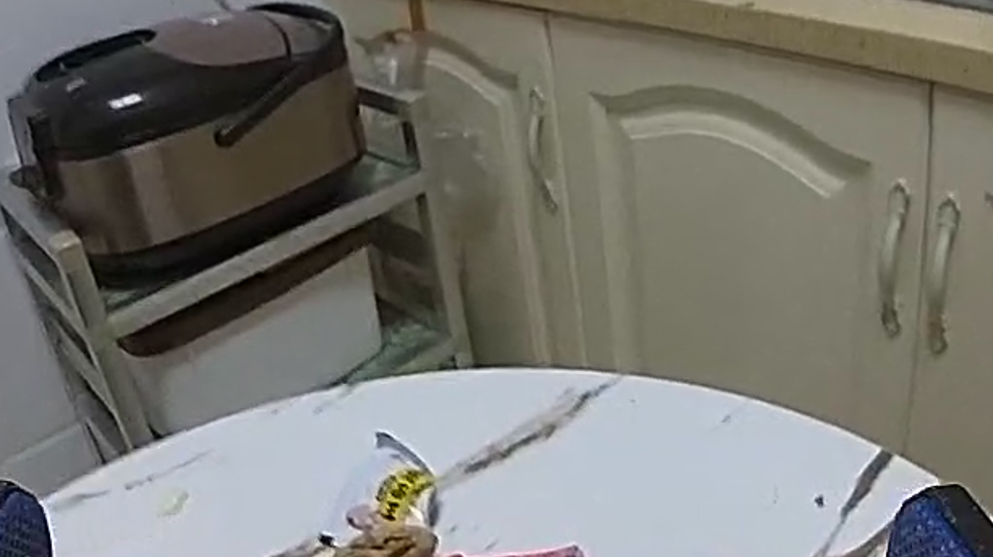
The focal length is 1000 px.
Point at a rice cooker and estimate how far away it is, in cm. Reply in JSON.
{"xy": [178, 141], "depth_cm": 95.0}
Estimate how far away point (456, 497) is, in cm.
46.6
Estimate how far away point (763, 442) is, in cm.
46.2
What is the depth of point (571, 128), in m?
1.05
